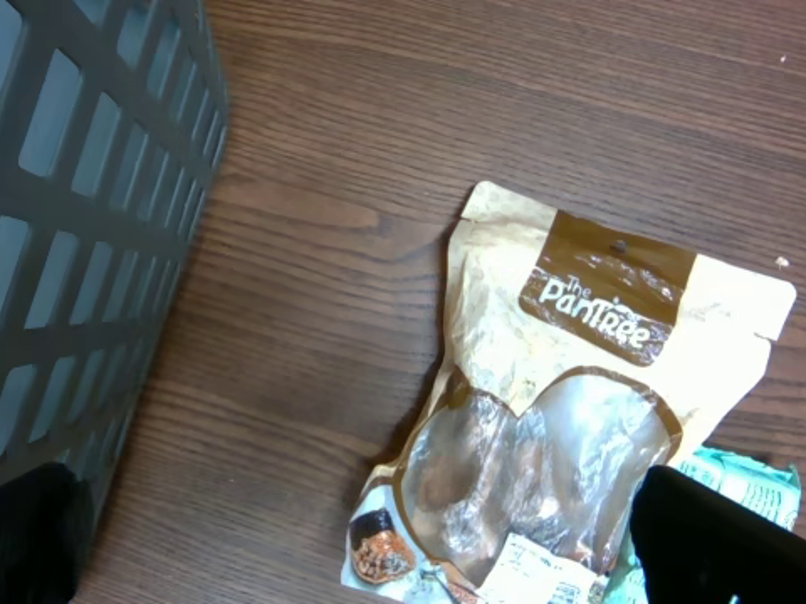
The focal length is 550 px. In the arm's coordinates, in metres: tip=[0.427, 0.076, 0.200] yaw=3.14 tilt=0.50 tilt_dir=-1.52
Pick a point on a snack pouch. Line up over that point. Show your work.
Snack pouch: pixel (764, 487)
Spot straight below the gripper: (352, 382)
Offset right in the image ~ 0.201 m
Offset up in the image ~ -0.047 m
Image right, in the arm's axes = (cos(yaw), sin(yaw)) = (cos(3.14), sin(3.14)) = (-1.000, 0.002)
Image up, in the arm's axes = (-sin(yaw), cos(yaw)) = (-0.002, -1.000)
Move = offset right * image right + offset up * image up = 0.201 * (-1.000, 0.002) + (-0.047) * (-0.002, -1.000) = (-0.201, 0.047) m
Target = tip + move = (0.427, 0.076) + (-0.201, 0.047) = (0.226, 0.123) m
Distance to move = sqrt((-0.201)**2 + 0.047**2) = 0.206 m
Lined up before the move (within 0.02 m)? 0.206 >= 0.02, so no
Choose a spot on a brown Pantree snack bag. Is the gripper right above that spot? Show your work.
Brown Pantree snack bag: pixel (612, 329)
Spot straight below the gripper: (352, 382)
Offset right in the image ~ 0.125 m
Offset up in the image ~ 0.030 m
Image right, in the arm's axes = (cos(yaw), sin(yaw)) = (cos(3.14), sin(3.14)) = (-1.000, 0.002)
Image up, in the arm's axes = (-sin(yaw), cos(yaw)) = (-0.002, -1.000)
Move = offset right * image right + offset up * image up = 0.125 * (-1.000, 0.002) + 0.030 * (-0.002, -1.000) = (-0.125, -0.030) m
Target = tip + move = (0.427, 0.076) + (-0.125, -0.030) = (0.302, 0.046) m
Distance to move = sqrt((-0.125)**2 + (-0.030)**2) = 0.129 m
Lined up (within 0.02 m)? 0.129 >= 0.02, so no
